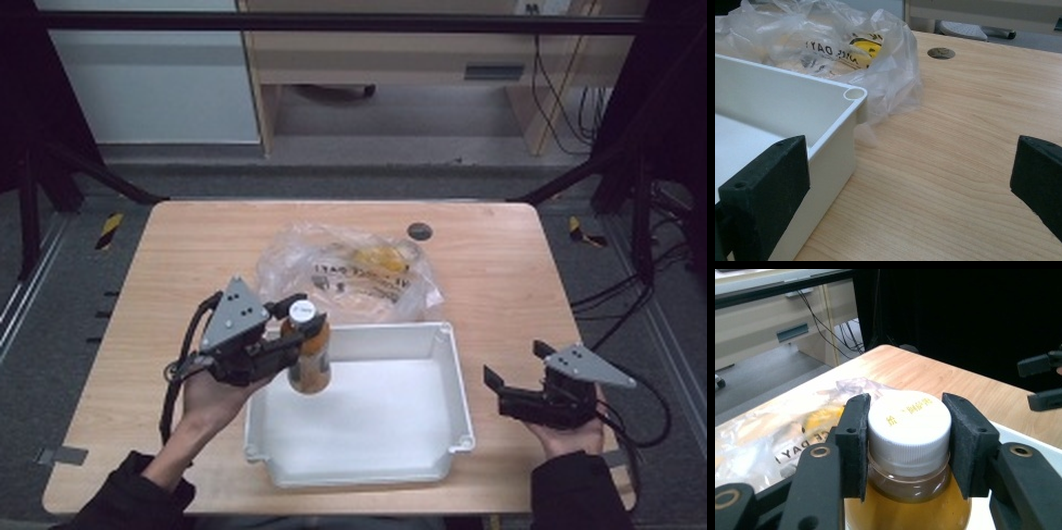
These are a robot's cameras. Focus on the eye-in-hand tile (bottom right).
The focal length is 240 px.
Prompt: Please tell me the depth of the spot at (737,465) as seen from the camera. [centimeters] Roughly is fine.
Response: 27

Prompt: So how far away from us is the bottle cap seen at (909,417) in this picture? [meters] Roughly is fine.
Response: 0.08

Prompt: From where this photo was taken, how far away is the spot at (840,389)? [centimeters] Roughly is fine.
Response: 39

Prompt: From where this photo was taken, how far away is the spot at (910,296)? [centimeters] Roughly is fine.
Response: 152

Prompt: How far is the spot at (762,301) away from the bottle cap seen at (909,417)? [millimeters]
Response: 1469

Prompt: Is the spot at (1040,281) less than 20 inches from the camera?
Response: nope

